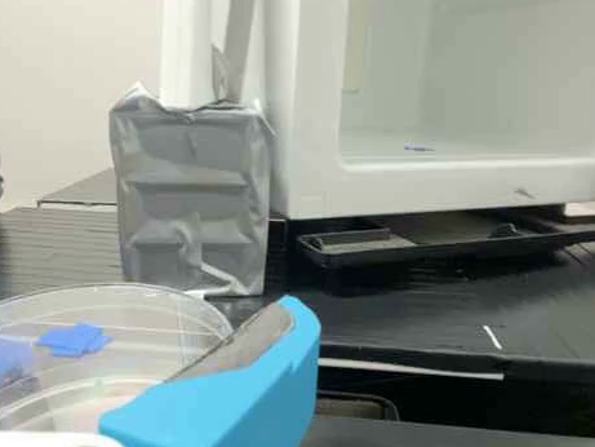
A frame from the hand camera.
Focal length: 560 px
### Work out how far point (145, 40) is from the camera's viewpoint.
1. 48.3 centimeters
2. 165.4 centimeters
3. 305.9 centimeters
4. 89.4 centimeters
4

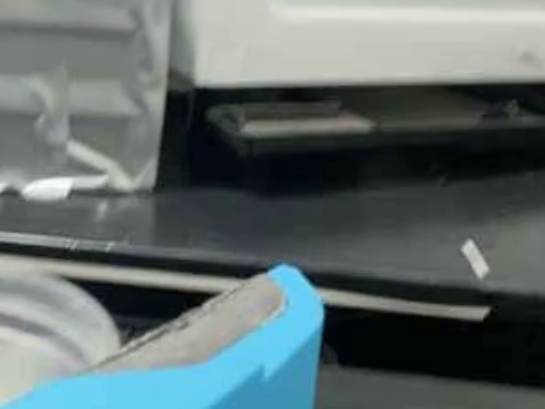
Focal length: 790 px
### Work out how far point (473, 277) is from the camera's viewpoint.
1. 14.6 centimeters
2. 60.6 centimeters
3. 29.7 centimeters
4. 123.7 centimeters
3

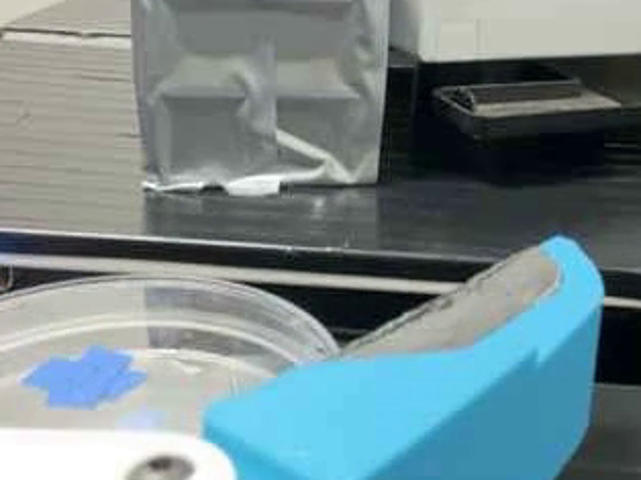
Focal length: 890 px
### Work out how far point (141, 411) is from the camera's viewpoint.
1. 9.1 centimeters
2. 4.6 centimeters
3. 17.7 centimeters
3

